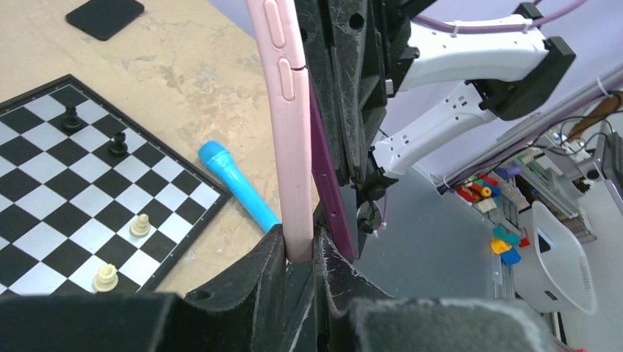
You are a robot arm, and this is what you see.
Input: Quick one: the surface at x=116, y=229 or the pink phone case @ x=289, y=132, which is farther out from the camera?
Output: the surface at x=116, y=229
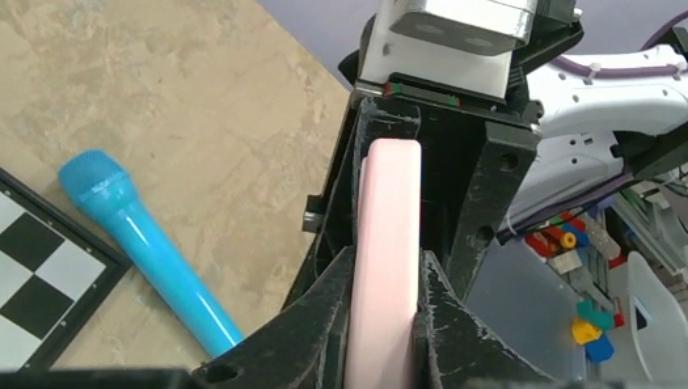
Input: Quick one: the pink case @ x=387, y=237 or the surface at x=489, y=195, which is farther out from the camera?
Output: the surface at x=489, y=195
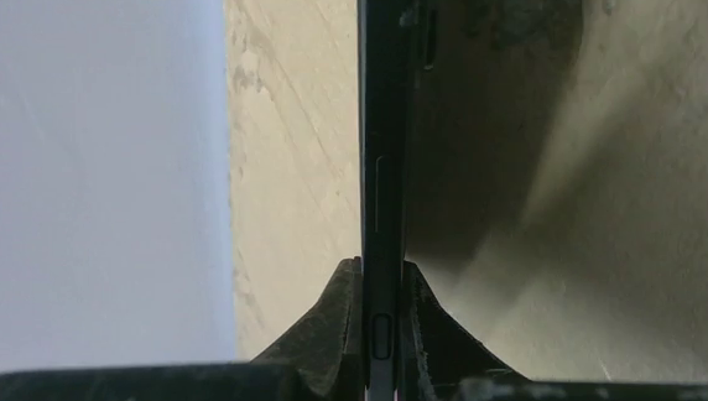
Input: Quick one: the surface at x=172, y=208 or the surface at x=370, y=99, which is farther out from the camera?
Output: the surface at x=172, y=208
